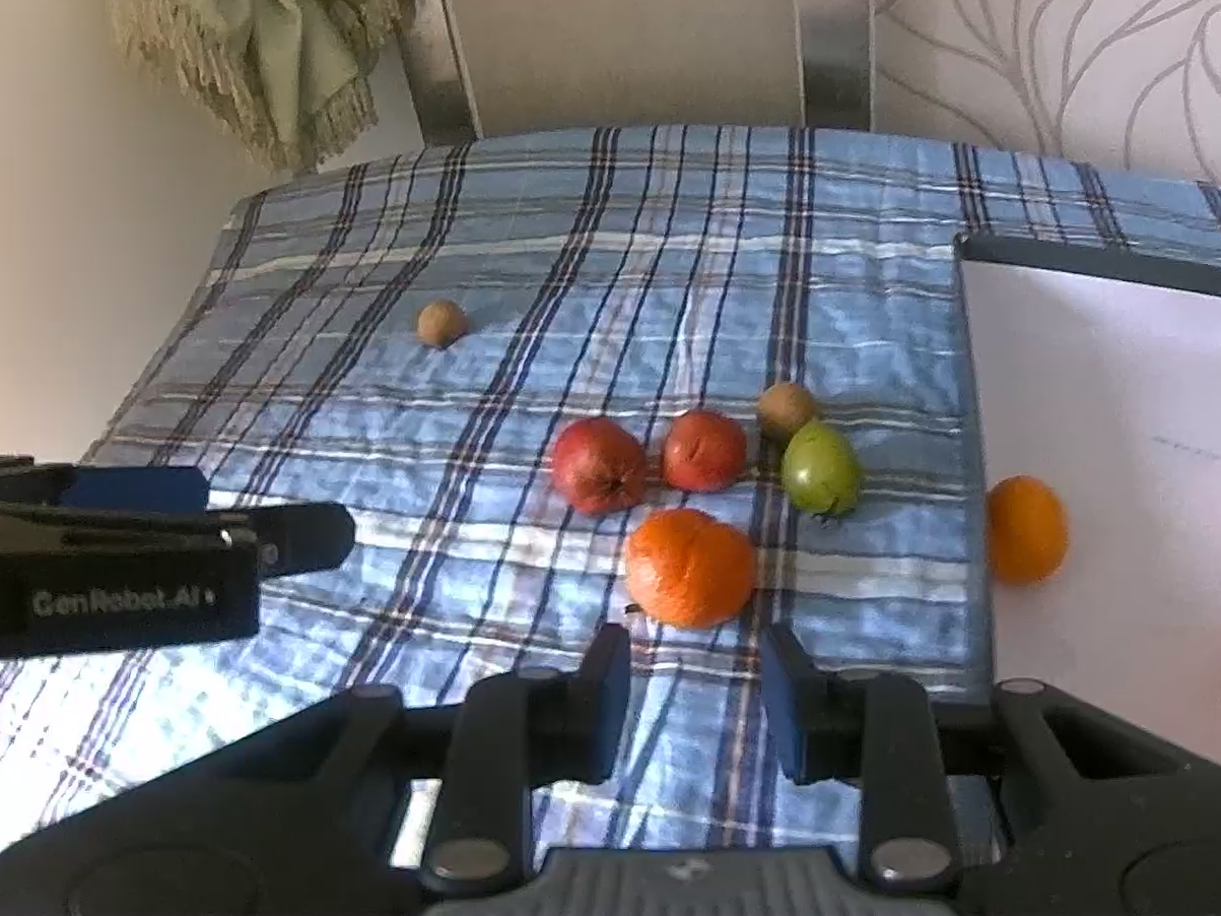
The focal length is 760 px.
Q1. How broad is the orange at pixel (688,564) (cm)?
A1. About 3.9 centimeters across.

Q2. What's the range from the camera to the small brownish fruit at pixel (439,321) (cm)?
A2. Roughly 35.8 centimeters.

Q3. Depth to the orange at pixel (688,564), please. [cm]
A3. 21.7 centimeters.

